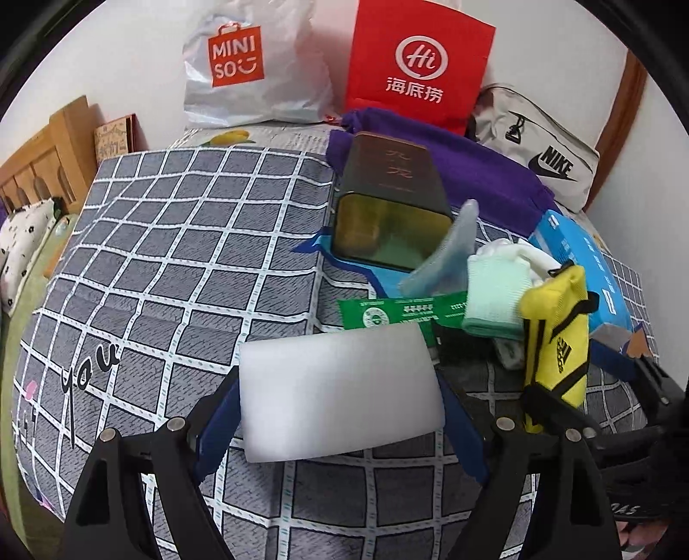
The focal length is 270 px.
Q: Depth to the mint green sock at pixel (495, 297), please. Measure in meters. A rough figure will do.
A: 0.15 meters, roughly.
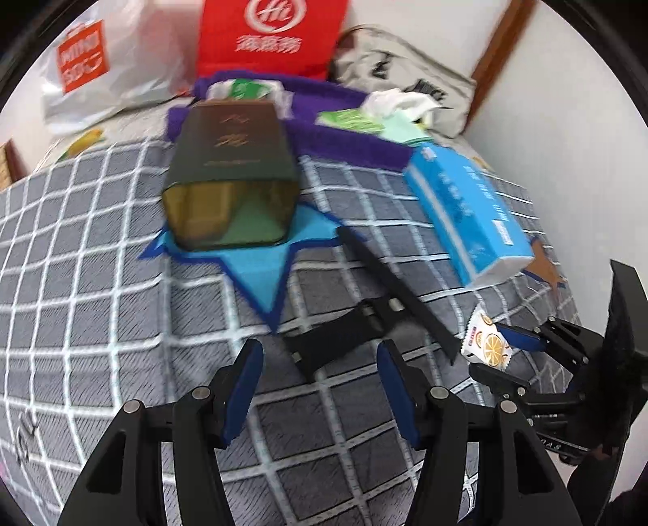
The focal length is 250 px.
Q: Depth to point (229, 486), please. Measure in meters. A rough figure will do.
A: 0.09 meters, roughly.
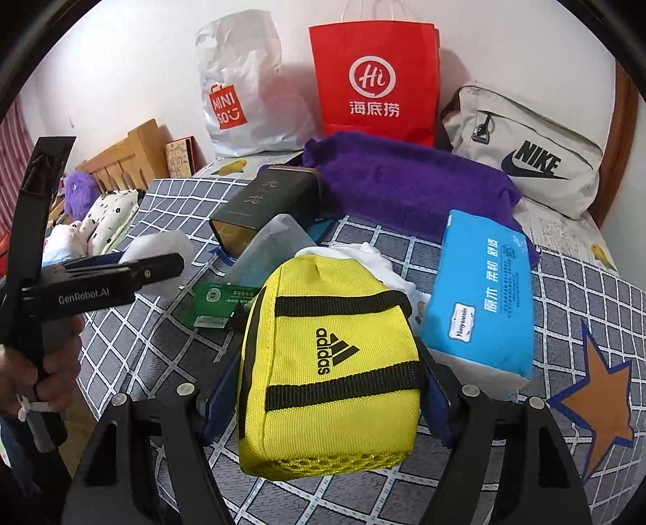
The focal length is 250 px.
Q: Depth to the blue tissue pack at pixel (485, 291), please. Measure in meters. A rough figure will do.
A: 0.15 meters, roughly.
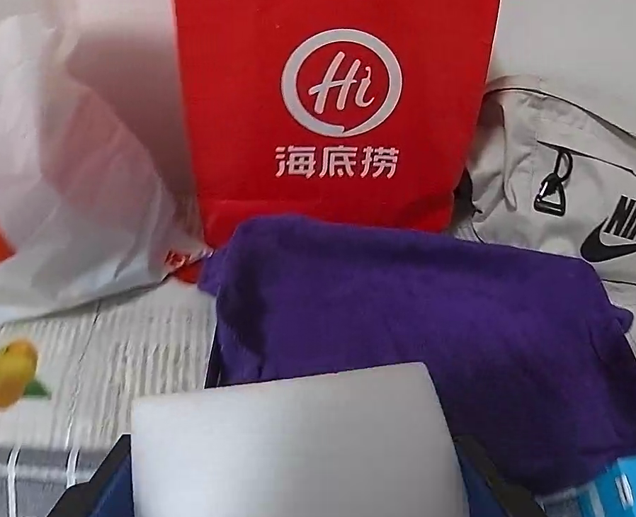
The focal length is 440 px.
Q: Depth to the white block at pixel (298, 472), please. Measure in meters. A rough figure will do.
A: 0.09 meters, roughly.
